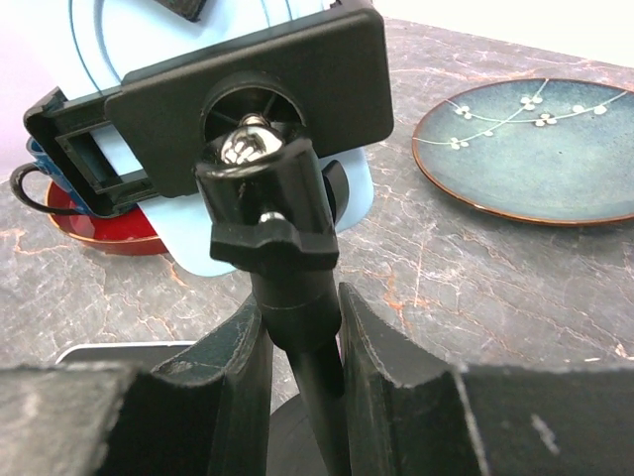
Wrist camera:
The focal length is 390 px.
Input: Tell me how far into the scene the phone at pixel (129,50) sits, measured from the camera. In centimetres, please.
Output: 10.1
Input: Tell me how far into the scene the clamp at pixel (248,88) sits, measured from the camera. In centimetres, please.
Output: 9.1
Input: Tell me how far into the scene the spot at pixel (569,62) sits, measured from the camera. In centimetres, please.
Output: 45.3
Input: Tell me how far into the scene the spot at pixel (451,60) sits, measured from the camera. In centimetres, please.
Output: 51.1
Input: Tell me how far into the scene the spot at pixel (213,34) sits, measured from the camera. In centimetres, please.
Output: 10.0
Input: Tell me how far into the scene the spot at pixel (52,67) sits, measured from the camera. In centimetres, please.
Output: 10.0
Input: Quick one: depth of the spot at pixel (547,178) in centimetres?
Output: 31.3
